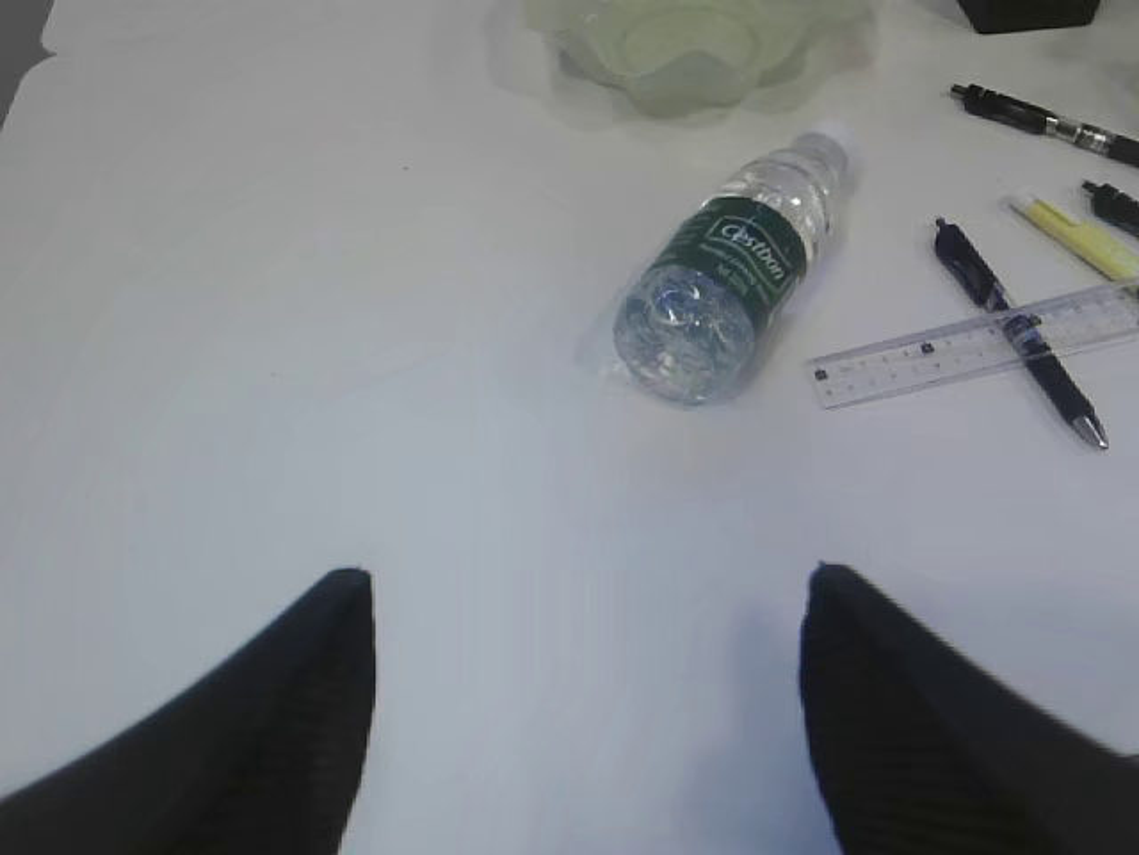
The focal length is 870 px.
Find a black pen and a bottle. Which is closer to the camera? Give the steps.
Black pen: pixel (954, 250), depth ≈ 44.6 cm
Bottle: pixel (694, 319), depth ≈ 37.7 cm
Compare the depths: 37.7 < 44.6
Answer: bottle
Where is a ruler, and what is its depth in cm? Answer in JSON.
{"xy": [1097, 316], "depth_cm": 41.5}
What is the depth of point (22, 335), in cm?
46.9
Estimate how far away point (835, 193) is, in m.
0.446
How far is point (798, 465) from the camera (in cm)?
38.5
